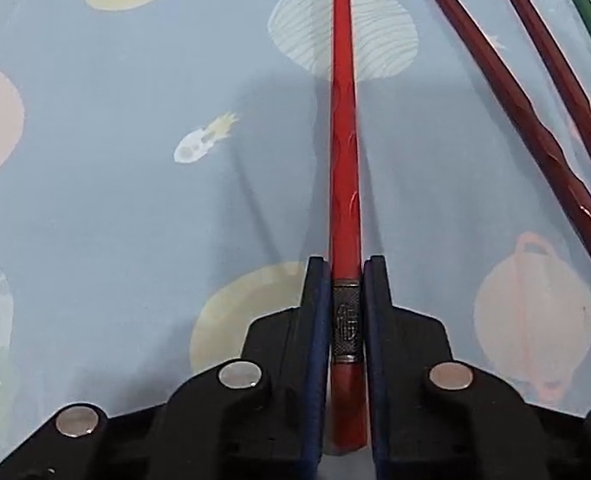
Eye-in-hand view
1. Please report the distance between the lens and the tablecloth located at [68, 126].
14.6 cm
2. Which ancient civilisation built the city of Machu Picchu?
Machu Picchu was built by the Inca civilisation.
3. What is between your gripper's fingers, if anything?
A shiny red stick
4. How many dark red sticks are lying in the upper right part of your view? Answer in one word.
Two
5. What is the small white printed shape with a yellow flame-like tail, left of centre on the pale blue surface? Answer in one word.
Rocket
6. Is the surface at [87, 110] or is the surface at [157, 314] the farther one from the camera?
the surface at [87, 110]
